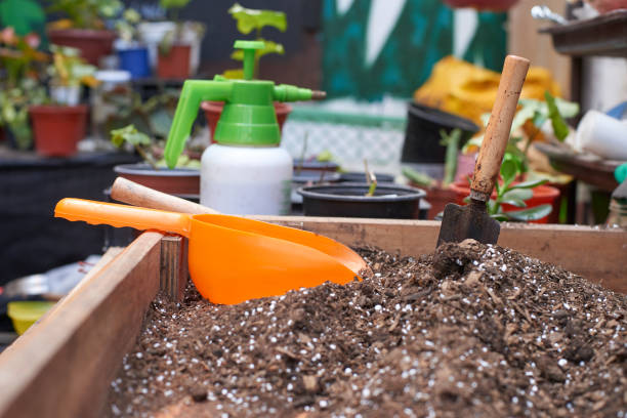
(1) How wide is the orange plastic scoop, for grasping purposes?
Solution: 0.09 metres
(2) Work out how long the black plastic pot at (361, 202) is.
Solution: 0.14 metres
(3) What length does the green spray nozzle at (238, 107) have?
Solution: 0.19 metres
(4) How long is the orange plastic scoop physically?
Solution: 0.32 metres
(5) So how far away from us is the spray bottle in this picture?
Solution: 1.24 metres
(6) Can I get the width of the spray bottle?
Solution: 0.20 metres
(7) When you look at this photo, can you tell me which of the two, the orange plastic scoop or the black plastic pot at (361, 202), is positioned farther away from the camera that took it?
Solution: The black plastic pot
